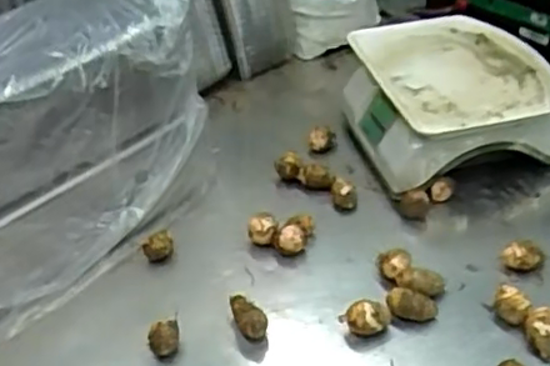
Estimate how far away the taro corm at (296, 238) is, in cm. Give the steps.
Opposite edges: (294, 215), (294, 257)
Physical size ≈ 5.2 cm
Apparent size = 257 − 215 = 42 px
Focal length ≈ 720 px
Depth = focal length × physical size ÷ apparent size = 720 × 5.2 ÷ 42 = 89.1 cm
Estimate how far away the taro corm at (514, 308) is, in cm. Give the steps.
Opposite edges: (494, 295), (528, 313)
Physical size ≈ 4.3 cm
Apparent size = √((528 − 494)² + (313 − 295)²) = 38 px
Depth = focal length × physical size ÷ apparent size = 720 × 4.3 ÷ 38 = 81.5 cm
